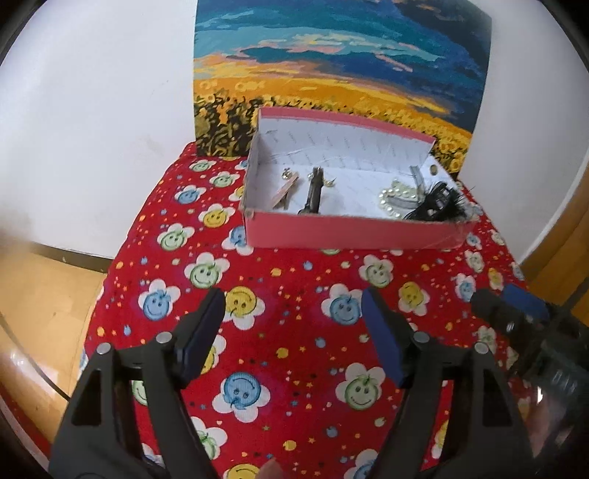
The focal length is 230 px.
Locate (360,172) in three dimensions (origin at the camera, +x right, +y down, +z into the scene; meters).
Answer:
(0.108, -0.097, 0.333)

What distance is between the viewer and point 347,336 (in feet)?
0.54

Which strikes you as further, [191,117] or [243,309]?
[191,117]

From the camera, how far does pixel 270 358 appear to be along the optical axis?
0.15 metres

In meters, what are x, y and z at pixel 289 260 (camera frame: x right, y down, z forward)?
(-0.002, 0.024, 0.210)

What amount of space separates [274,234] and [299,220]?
2.9cm

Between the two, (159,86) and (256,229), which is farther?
(159,86)

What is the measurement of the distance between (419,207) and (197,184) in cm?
28.2

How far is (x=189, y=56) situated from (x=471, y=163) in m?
0.61

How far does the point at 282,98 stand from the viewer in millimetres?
282

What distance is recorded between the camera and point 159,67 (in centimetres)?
26.0

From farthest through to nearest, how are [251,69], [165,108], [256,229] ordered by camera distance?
1. [165,108]
2. [251,69]
3. [256,229]

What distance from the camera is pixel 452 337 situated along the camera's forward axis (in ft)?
0.53

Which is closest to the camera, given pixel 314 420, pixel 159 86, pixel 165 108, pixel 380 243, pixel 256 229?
pixel 314 420

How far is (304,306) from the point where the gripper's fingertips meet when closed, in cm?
5.7

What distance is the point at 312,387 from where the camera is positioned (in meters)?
0.14

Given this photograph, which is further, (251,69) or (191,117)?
(191,117)

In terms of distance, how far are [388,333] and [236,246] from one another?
0.17 meters

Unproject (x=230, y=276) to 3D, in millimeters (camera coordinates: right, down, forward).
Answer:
(-54, 37, 192)

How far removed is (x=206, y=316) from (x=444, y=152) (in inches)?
17.27

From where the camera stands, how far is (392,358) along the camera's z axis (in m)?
0.07

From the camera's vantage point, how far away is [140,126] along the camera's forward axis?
0.34 metres

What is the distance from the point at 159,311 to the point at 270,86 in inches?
12.07

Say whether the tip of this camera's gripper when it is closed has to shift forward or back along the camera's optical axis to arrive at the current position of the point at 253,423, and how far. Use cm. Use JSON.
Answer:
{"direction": "back", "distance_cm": 1.8}

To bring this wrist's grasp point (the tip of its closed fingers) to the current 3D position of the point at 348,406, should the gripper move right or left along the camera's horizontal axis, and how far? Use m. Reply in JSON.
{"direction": "right", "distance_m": 0.041}

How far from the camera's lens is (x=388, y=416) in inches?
4.57

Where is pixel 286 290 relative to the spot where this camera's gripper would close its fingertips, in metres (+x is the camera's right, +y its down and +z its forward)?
(-0.003, 0.013, 0.059)
